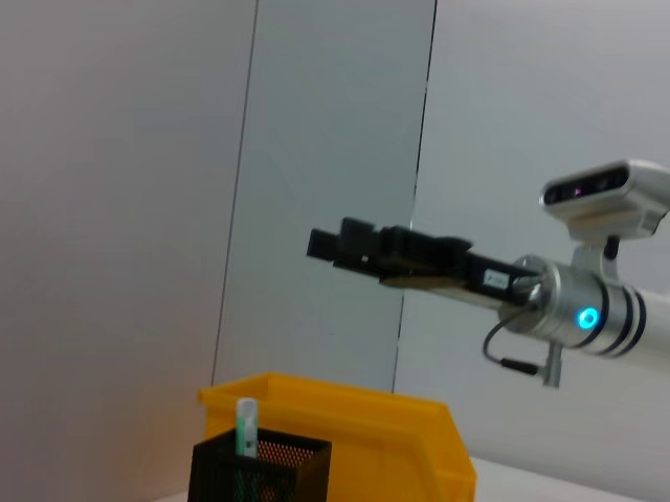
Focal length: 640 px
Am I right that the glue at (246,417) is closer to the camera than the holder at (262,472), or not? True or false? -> false
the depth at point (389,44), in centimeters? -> 90.1 cm
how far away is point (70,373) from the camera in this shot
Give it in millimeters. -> 521 mm
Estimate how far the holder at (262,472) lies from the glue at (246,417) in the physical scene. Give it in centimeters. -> 6.5 cm
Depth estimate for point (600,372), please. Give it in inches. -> 33.4 in
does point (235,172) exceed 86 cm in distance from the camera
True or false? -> false
